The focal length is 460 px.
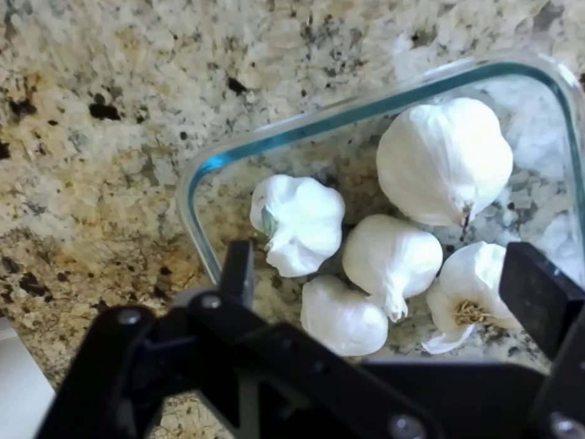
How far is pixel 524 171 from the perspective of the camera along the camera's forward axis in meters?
0.235

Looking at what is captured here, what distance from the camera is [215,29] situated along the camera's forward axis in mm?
228

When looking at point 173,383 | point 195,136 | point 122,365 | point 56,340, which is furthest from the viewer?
point 56,340

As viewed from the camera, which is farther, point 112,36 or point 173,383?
point 112,36

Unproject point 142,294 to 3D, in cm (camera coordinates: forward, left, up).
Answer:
(30.4, 9.9, -5.0)

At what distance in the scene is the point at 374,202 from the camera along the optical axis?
0.254m

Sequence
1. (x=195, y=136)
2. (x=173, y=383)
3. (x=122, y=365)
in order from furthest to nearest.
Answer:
(x=195, y=136), (x=173, y=383), (x=122, y=365)

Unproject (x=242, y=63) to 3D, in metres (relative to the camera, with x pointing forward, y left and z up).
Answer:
(0.233, 0.025, 0.079)

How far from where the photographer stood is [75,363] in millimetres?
92

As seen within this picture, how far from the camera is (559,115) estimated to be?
222 mm

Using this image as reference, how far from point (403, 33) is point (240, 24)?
3.09 inches

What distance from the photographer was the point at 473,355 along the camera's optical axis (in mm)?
287

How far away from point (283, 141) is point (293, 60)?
4.1cm

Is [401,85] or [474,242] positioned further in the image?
[474,242]

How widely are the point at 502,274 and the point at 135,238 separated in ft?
0.698

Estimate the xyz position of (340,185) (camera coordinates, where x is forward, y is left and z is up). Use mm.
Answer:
(253, -26, 18)

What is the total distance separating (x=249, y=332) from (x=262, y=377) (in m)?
0.011

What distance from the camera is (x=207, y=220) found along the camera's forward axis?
0.273 metres

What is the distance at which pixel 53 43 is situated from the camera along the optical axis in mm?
243

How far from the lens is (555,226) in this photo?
0.803ft

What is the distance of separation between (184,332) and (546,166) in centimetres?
20.4

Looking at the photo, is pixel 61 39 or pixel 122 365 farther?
pixel 61 39

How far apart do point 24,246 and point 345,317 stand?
214mm
